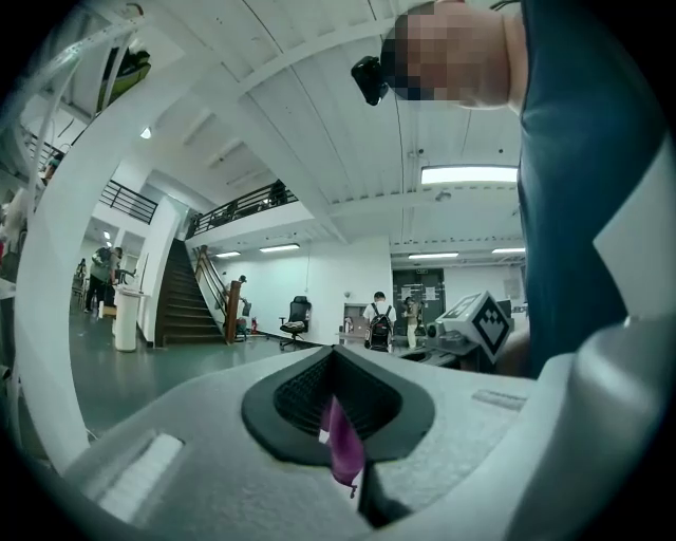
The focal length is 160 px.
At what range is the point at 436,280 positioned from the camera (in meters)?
4.93

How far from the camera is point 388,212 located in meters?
2.67

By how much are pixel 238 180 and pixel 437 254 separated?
7.99 metres

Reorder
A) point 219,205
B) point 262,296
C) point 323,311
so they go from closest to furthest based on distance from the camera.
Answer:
point 323,311
point 262,296
point 219,205

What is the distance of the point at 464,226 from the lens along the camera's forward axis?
9.187 ft

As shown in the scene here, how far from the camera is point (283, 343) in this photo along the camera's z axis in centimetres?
321.8

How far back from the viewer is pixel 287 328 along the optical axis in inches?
119.71

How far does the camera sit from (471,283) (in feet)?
14.32

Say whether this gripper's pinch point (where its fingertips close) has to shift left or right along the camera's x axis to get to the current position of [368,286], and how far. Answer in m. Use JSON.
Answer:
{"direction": "right", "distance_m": 0.667}

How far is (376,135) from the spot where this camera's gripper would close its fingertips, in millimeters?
1927

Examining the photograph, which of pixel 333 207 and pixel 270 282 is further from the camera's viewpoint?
pixel 270 282

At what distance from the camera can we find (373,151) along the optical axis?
60.59 inches

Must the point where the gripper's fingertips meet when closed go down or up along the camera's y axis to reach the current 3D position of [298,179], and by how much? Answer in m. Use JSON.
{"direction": "up", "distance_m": 1.165}

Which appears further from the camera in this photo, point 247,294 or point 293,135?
point 247,294

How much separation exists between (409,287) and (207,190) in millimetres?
8770

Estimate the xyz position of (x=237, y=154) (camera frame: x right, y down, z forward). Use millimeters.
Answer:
(-3725, -4321, 4735)

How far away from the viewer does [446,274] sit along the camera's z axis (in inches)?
187.47

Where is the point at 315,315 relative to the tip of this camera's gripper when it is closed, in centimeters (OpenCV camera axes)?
(-45.9, 99.8, 336.8)

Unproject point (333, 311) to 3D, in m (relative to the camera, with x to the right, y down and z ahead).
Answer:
(-0.048, 0.918, 3.361)

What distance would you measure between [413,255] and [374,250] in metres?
0.96

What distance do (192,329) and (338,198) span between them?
11.290ft

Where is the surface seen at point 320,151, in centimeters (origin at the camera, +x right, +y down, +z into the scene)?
(-17.0, -133.8, 158.5)

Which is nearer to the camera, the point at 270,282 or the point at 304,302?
the point at 304,302

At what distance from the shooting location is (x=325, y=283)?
359.5 centimetres

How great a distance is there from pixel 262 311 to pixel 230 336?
1.41 meters

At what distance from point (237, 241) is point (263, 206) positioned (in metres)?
1.20

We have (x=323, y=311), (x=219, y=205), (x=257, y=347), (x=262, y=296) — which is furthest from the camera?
(x=219, y=205)
